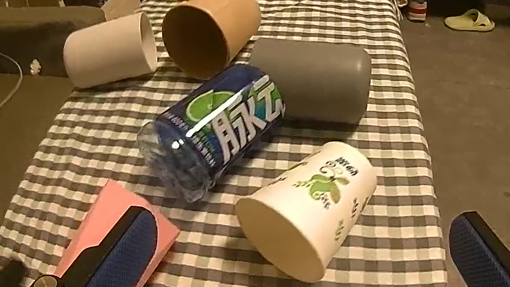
The side of the image the brown cup at (205,30) must move toward to reach the white cup at (297,219) is the right.
For the white cup at (297,219) versus the blue bottle in the camera frame, the vertical direction is down.
The white cup at (297,219) is placed, relative to the blue bottle, to the right in this shot.
toward the blue bottle, the camera-relative depth direction for the brown cup at (205,30): closer
